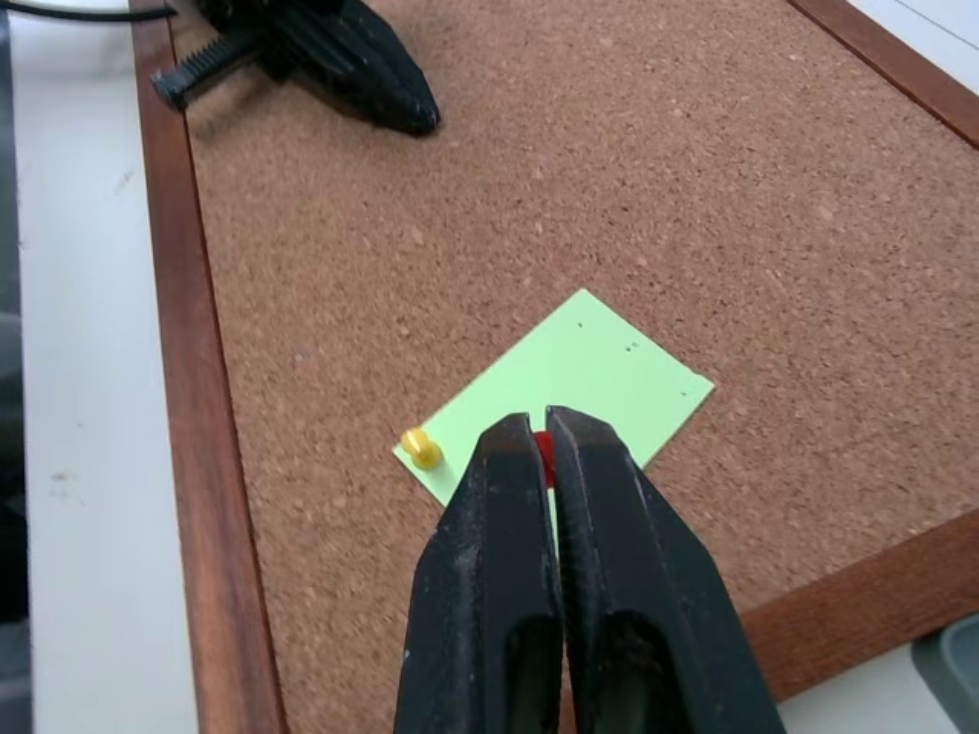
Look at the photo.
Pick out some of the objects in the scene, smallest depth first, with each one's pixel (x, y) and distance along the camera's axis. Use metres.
yellow push pin: [422, 450]; 0.153 m
green paper note: [583, 357]; 0.175 m
cork board: [745, 191]; 0.203 m

